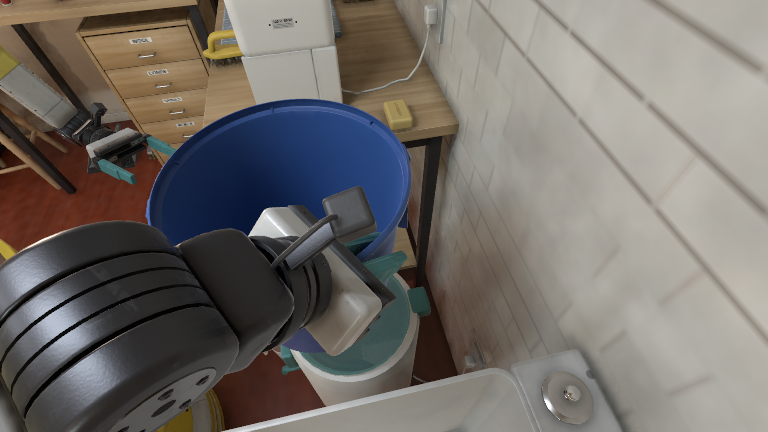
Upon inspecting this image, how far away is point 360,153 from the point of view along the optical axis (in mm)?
519

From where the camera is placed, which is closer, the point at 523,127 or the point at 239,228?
the point at 239,228

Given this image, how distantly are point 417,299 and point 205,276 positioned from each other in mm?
834

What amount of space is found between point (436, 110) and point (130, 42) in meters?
1.32

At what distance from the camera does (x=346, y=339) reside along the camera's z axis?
10.01 inches

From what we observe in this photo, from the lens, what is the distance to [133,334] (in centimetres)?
13.2

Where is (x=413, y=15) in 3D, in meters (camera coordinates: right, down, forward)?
(0.087, -0.590, 1.117)

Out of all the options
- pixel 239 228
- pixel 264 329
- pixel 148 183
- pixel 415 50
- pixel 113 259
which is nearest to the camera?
pixel 113 259

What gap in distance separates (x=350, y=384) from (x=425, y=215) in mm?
534

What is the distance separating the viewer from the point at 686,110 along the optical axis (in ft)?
1.11

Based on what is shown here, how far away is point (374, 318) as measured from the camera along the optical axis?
275 millimetres

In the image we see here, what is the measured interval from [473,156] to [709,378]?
579 millimetres

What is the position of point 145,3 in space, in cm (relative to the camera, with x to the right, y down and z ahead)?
(-85.0, -75.7, 135.3)

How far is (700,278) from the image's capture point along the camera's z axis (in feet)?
1.16

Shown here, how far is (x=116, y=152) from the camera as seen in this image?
90.9 centimetres

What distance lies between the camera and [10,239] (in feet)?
5.83

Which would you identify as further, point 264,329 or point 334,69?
point 334,69

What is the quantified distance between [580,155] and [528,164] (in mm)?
134

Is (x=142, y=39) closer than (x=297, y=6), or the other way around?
(x=297, y=6)

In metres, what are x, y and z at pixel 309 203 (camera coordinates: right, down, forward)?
(-0.121, -0.020, 0.618)

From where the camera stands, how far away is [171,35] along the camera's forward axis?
149.7 cm

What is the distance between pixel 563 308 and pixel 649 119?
1.071 feet

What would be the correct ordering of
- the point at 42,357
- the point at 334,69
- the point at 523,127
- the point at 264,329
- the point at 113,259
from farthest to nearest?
1. the point at 334,69
2. the point at 523,127
3. the point at 264,329
4. the point at 113,259
5. the point at 42,357
